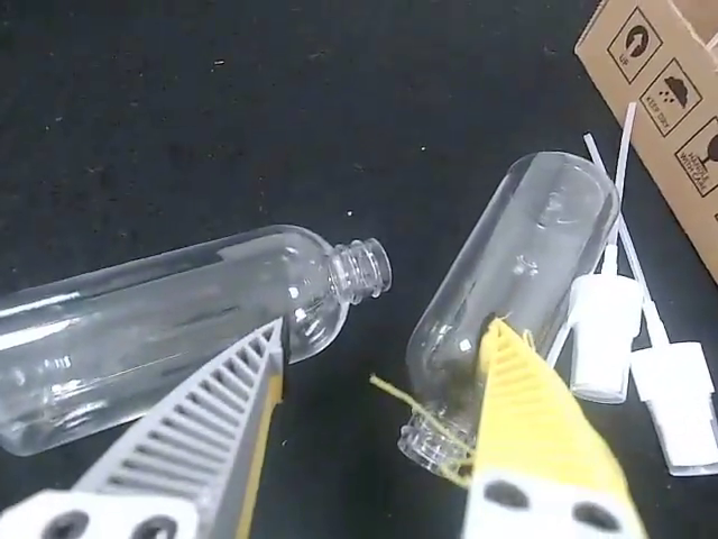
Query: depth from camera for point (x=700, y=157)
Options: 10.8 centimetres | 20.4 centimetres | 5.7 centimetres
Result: 20.4 centimetres
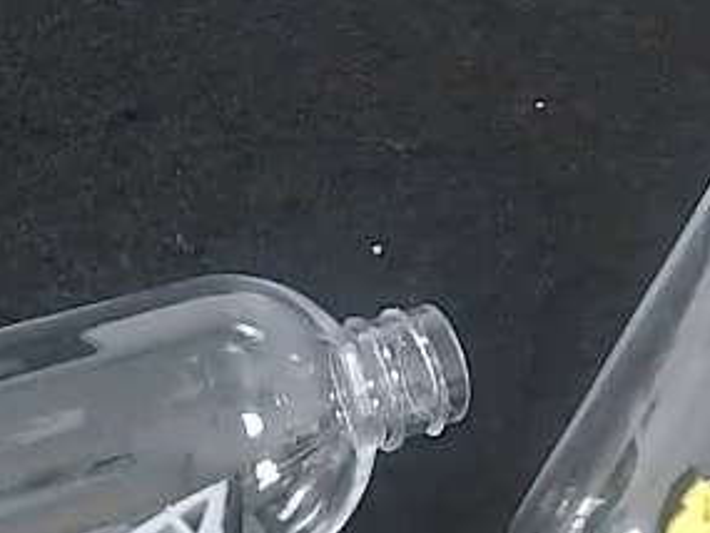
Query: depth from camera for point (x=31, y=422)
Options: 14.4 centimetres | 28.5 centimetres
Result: 14.4 centimetres
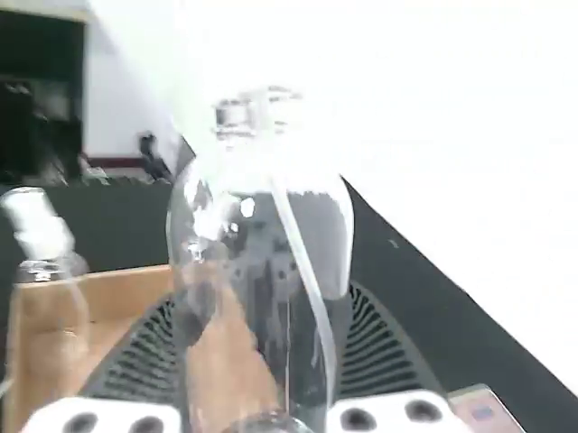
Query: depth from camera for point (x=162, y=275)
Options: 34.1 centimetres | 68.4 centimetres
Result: 34.1 centimetres
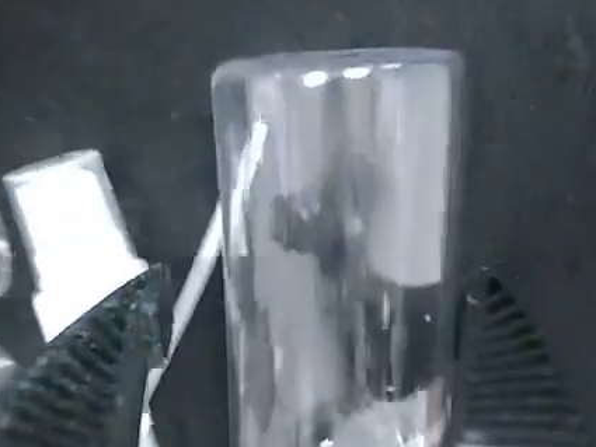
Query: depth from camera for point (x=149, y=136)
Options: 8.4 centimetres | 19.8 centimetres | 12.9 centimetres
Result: 12.9 centimetres
